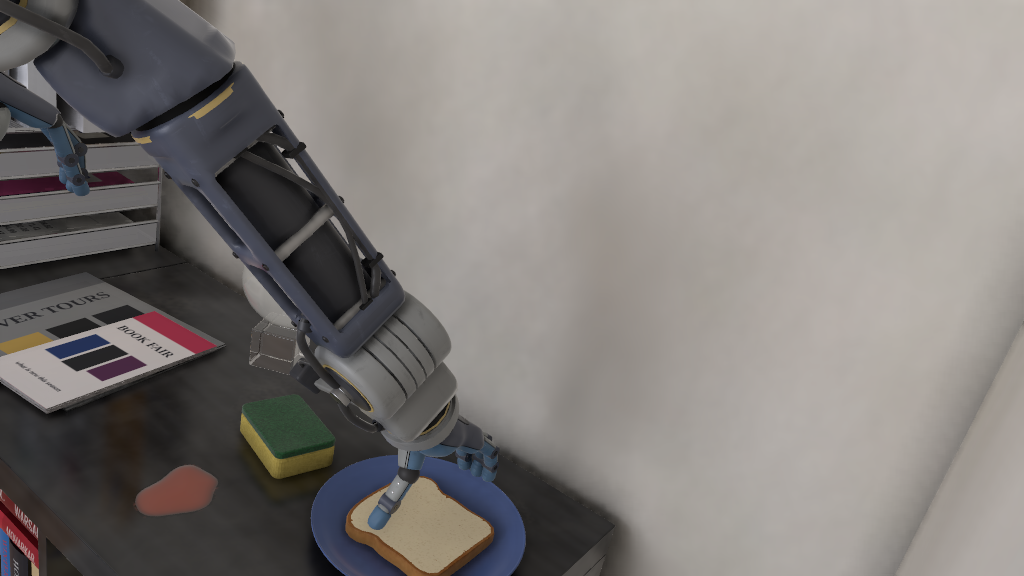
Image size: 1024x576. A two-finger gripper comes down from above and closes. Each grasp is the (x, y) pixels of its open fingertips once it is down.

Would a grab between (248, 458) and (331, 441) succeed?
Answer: Yes

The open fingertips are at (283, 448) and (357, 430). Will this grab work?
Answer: No

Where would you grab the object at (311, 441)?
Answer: [[262, 475], [336, 448]]

